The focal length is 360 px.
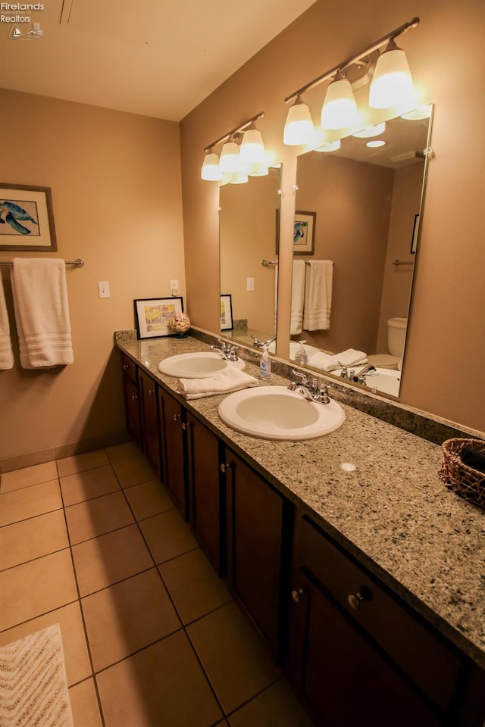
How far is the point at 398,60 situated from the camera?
1.00 metres

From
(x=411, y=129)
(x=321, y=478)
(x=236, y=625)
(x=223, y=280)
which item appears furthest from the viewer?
(x=223, y=280)

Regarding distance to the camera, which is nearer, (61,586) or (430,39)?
(430,39)

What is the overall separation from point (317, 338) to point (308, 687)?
1180 millimetres

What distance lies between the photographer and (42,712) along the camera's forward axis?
113 cm

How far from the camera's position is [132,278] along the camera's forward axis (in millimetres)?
2541

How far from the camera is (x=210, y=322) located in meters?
2.45

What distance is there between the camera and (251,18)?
4.71ft

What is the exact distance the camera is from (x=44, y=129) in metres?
2.10

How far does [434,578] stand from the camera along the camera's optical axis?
0.63m

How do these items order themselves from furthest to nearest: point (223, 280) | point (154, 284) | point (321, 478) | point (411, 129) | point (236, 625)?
point (154, 284) > point (223, 280) > point (236, 625) > point (411, 129) > point (321, 478)

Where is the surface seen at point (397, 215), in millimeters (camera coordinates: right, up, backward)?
(511, 489, -1182)

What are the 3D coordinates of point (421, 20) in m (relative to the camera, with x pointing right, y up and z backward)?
(0.51, 0.97, -1.01)

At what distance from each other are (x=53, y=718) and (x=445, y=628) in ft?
4.18

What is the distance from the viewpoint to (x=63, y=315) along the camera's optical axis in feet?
7.42

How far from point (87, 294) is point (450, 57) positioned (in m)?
2.18

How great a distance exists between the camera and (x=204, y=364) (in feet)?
7.07

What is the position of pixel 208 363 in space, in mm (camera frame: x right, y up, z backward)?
(-202, 2, -2146)

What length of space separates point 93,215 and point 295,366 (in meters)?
1.69

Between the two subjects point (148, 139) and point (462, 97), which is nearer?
point (462, 97)

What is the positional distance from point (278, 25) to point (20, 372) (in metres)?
2.30

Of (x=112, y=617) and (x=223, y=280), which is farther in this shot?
(x=223, y=280)

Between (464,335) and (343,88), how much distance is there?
0.88 meters
